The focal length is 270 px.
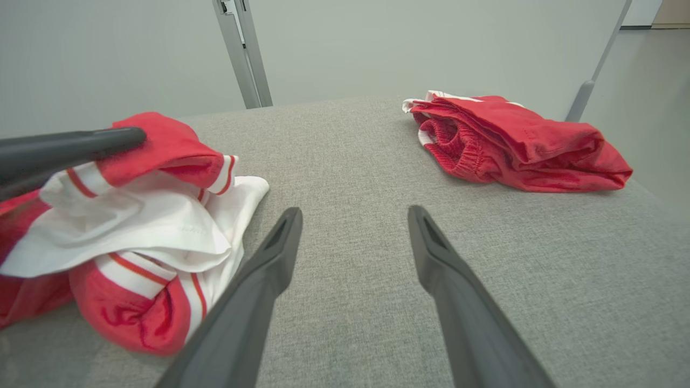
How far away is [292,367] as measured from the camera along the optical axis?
14.2cm

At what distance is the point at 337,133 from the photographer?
31.2 centimetres

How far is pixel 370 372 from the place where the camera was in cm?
13.9

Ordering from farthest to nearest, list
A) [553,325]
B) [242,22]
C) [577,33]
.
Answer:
[577,33] > [242,22] > [553,325]

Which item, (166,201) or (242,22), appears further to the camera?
(242,22)

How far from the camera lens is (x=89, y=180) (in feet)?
0.400

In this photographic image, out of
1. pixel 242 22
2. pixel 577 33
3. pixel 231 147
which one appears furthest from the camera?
pixel 577 33

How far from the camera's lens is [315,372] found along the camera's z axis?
14.0 centimetres

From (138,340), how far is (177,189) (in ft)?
0.268

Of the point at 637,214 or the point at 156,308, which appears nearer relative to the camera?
the point at 156,308

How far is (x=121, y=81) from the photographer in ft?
1.958

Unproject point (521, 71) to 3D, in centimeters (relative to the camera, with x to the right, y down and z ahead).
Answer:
(50.8, -34.7, 74.0)

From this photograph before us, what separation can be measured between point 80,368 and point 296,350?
0.123m

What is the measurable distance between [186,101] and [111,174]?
63.7cm

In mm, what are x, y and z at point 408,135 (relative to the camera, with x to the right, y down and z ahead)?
(74, -65, 302)

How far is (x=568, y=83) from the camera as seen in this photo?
0.792 meters

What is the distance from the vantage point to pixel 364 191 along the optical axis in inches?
9.12

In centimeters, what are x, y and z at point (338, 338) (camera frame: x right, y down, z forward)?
(-0.3, 8.3, 15.0)

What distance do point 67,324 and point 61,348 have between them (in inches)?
0.65

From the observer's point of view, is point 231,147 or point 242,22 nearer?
point 231,147

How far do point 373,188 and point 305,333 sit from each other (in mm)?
128

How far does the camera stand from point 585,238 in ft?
0.628

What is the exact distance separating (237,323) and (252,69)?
2.247 feet
